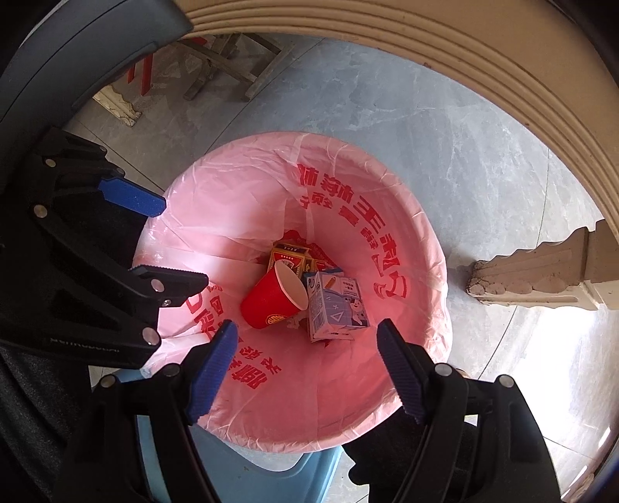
**Question:** From the camera, how far is the spot at pixel (183, 122)? Round it.
**Answer:** 21 inches

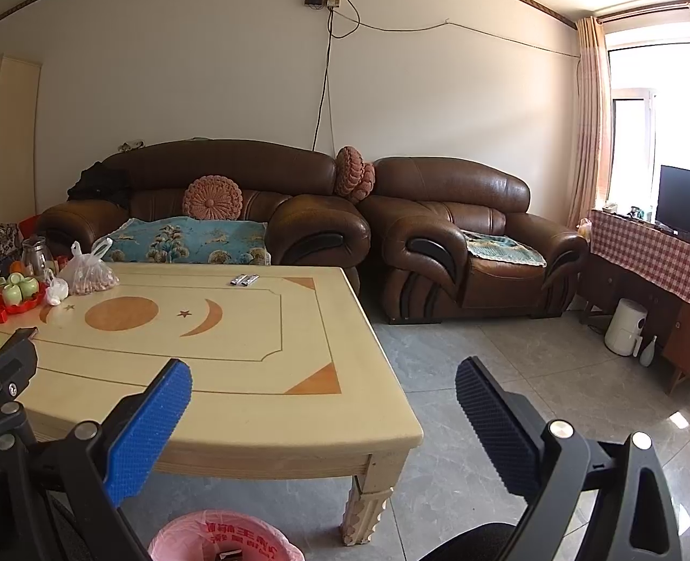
**Question:** From the camera, how far is the spot at pixel (344, 200)? Round it.
**Answer:** 81 inches

